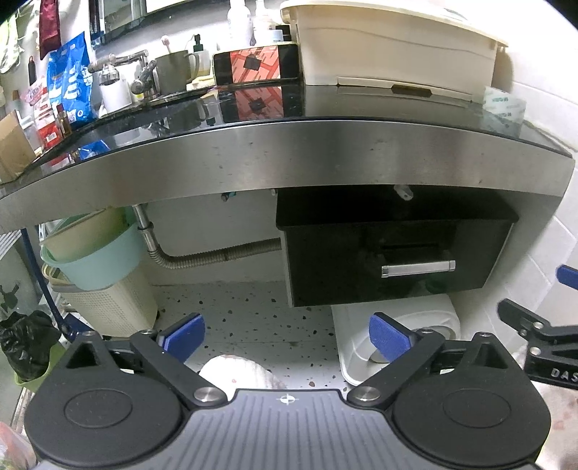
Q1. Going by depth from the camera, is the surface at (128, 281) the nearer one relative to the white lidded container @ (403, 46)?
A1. no

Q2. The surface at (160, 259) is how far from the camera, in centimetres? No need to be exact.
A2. approximately 67 centimetres

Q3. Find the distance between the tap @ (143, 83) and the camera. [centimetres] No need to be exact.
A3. approximately 50 centimetres

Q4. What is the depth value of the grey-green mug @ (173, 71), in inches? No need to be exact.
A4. approximately 21 inches

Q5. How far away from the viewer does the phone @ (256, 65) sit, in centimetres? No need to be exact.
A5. approximately 43 centimetres

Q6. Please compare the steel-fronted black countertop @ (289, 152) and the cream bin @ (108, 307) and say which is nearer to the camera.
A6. the steel-fronted black countertop

